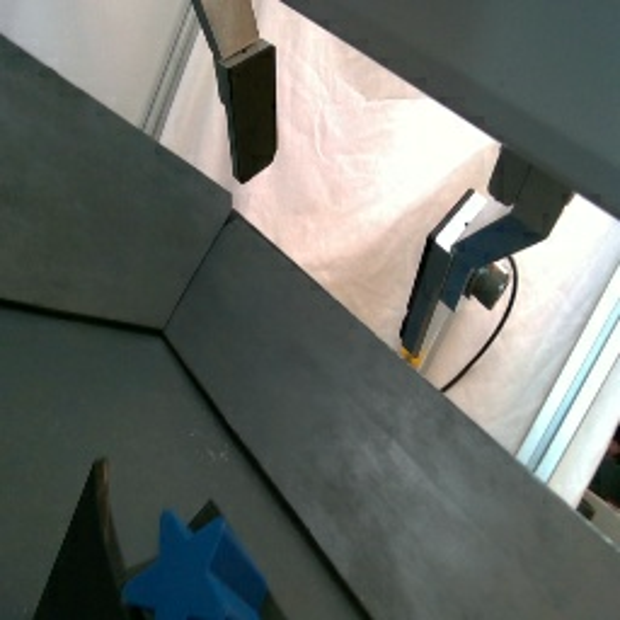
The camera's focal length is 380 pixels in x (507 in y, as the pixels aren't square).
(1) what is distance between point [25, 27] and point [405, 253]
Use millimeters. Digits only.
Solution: 829
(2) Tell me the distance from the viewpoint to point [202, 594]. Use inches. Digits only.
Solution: 5.7
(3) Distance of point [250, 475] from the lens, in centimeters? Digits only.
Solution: 39.4
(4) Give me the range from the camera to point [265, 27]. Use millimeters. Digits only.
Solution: 812
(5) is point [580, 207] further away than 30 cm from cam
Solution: yes
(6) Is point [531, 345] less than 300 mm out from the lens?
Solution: no
